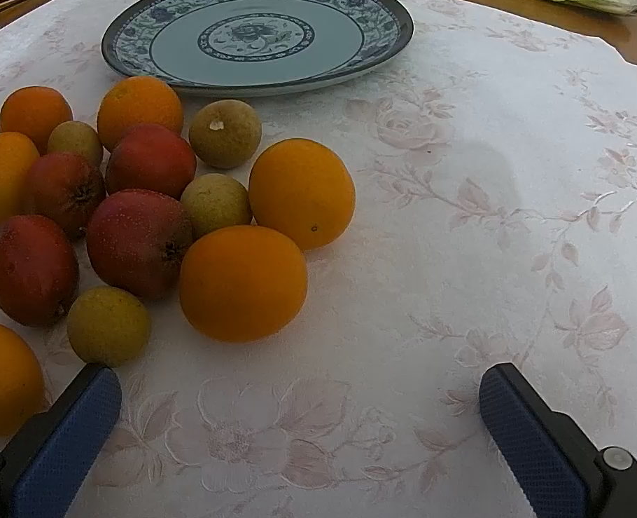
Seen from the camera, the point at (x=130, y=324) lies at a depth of 10.6 centimeters.
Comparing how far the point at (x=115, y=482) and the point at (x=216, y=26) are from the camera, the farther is the point at (x=216, y=26).
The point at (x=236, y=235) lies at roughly 11.1 centimeters from the camera.
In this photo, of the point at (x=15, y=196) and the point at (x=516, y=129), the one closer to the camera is the point at (x=15, y=196).
